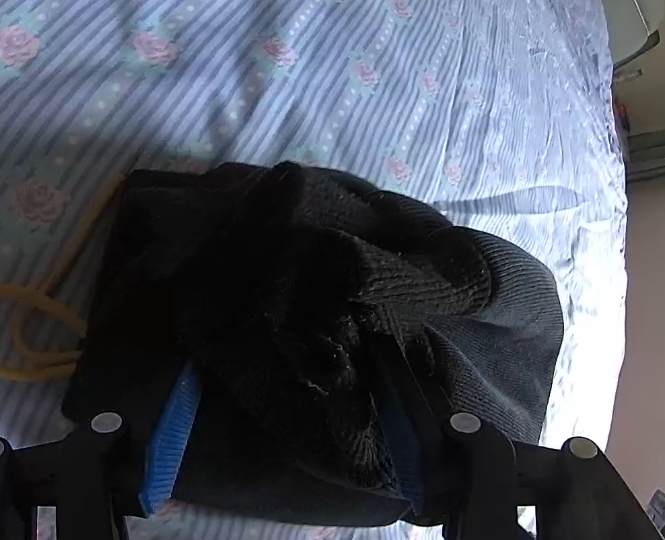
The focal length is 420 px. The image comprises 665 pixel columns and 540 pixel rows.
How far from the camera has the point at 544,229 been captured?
420 millimetres

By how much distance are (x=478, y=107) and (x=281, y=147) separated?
0.726 ft

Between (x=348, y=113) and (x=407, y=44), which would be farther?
(x=407, y=44)

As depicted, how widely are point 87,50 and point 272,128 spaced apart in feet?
0.317

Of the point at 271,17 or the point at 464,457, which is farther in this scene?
the point at 271,17

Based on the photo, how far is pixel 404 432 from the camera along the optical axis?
0.086m

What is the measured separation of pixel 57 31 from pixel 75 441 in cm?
16.1

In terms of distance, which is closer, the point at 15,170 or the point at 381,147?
the point at 15,170

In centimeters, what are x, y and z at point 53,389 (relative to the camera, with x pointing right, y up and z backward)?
(-10.3, -4.8, -12.6)

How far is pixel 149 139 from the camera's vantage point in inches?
6.01

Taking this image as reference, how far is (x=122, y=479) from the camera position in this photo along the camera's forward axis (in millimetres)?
62

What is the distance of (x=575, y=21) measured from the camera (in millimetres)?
818

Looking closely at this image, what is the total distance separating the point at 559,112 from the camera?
519 millimetres

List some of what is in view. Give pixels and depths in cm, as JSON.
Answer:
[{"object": "yellow drawstring", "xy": [17, 329], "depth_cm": 11.8}]

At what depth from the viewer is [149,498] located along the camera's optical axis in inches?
2.48

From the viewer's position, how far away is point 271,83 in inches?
7.60

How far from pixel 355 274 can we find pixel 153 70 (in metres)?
0.128

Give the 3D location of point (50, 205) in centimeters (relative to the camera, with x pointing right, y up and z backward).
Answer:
(-10.4, 2.3, -12.7)
